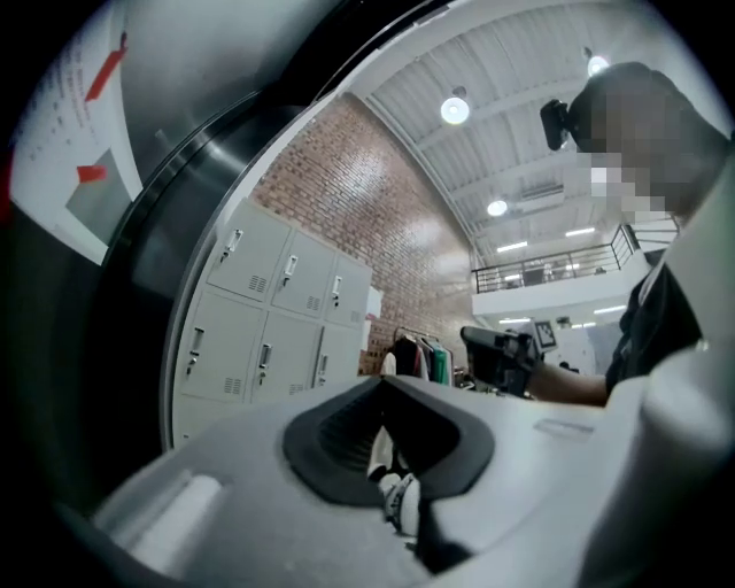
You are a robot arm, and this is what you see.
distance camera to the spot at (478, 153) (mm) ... 3069
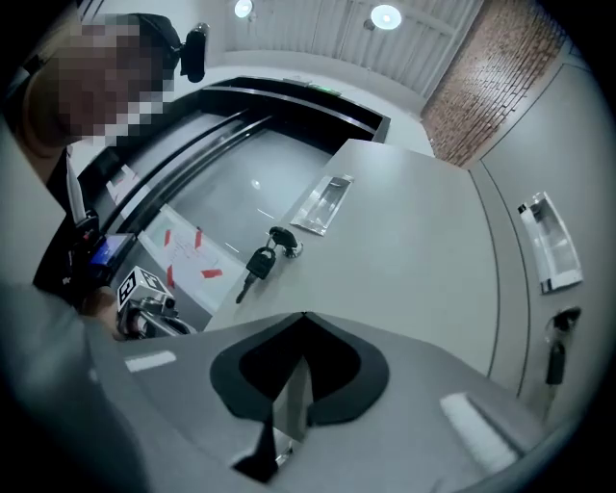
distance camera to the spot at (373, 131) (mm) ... 803
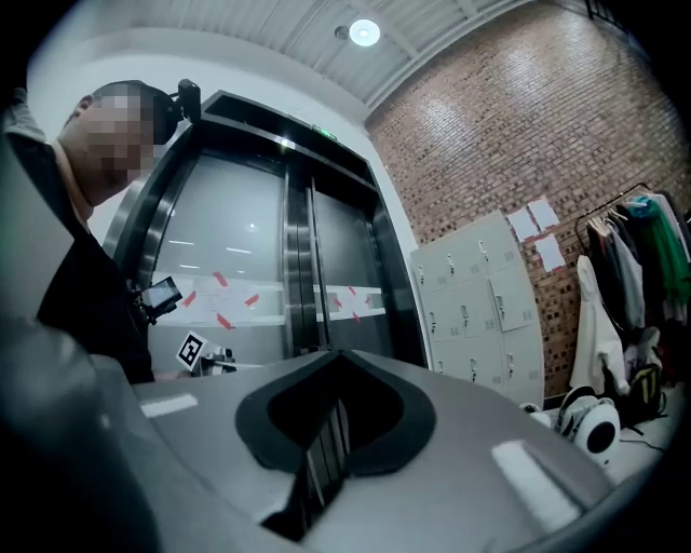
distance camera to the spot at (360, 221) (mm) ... 1661
